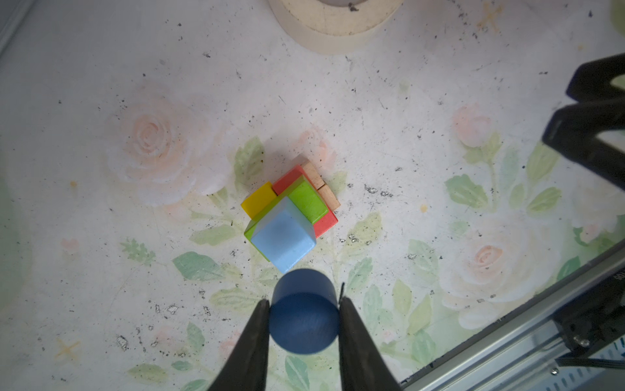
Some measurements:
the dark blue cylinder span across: 3 cm
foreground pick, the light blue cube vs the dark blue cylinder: The dark blue cylinder
